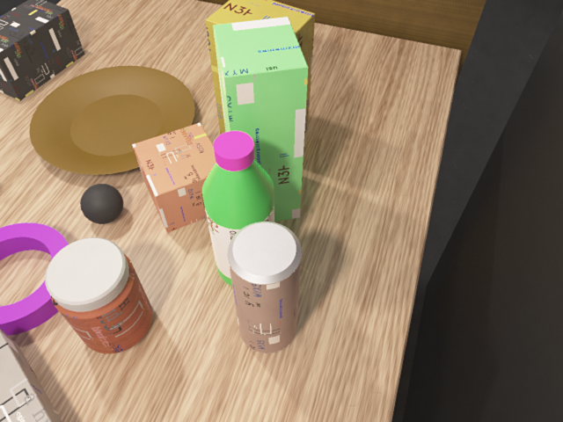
[request] Let me know the depth of the plate at column 108, row 118. I need it in cm.
[reply] 61.8
[request] Guess how far the ball at column 101, row 203 is from the lens. I need it in cm.
[reply] 49.1
[request] What distance separates the surface at column 9, row 246 from the camera? I need it in cm.
[reply] 48.8
[request] Where along the depth axis is the can at column 266, row 284, counting from the camera? I need it in cm.
[reply] 33.1
[request] Which is further into the scene, the jar at column 99, row 294 or the surface at column 43, row 149?
[reply] surface at column 43, row 149
[request] Next, the distance between the can at column 266, row 284 and the plate at column 108, row 118. I need it in cm.
[reply] 39.3
